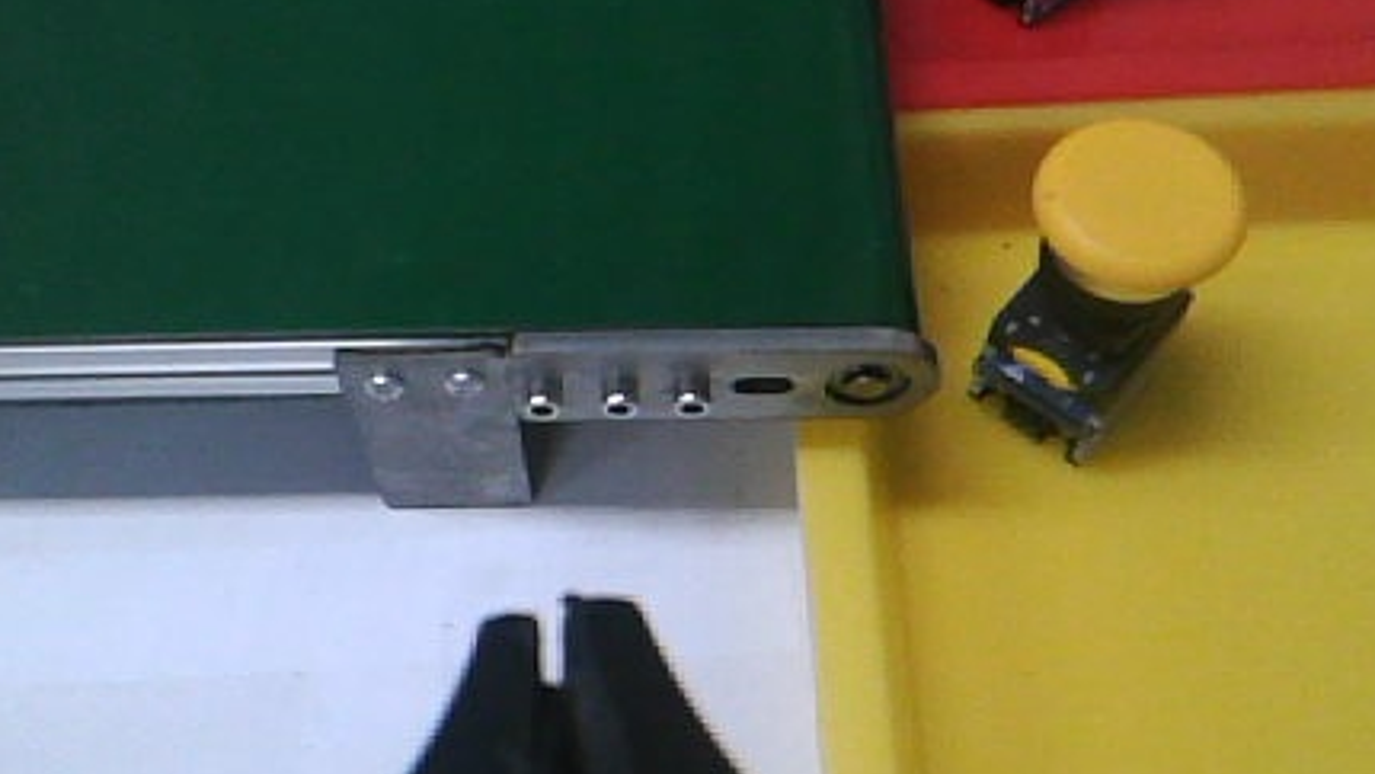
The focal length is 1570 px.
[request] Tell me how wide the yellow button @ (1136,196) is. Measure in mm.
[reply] 37 mm
